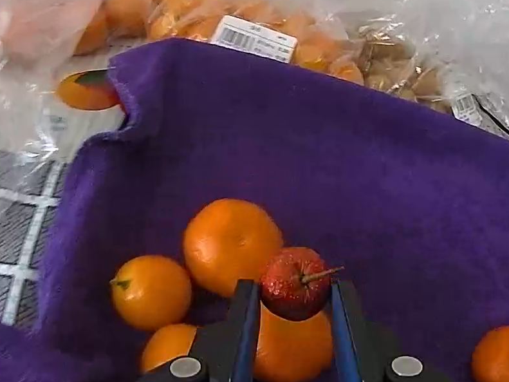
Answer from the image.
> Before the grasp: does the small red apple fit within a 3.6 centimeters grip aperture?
yes
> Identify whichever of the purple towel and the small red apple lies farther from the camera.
the purple towel
